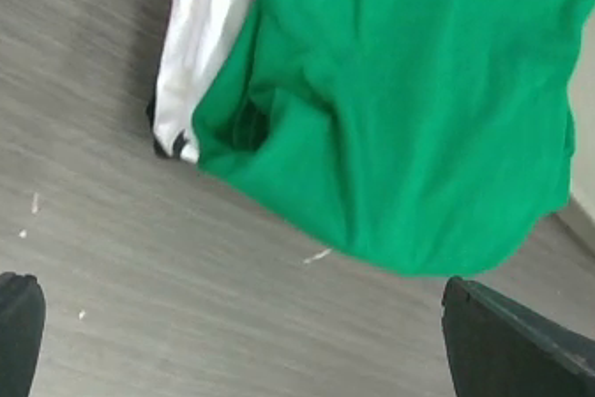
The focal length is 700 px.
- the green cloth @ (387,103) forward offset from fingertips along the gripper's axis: 171 mm
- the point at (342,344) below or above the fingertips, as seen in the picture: below
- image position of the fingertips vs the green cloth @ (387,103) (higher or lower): lower
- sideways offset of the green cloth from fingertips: 68 mm to the right
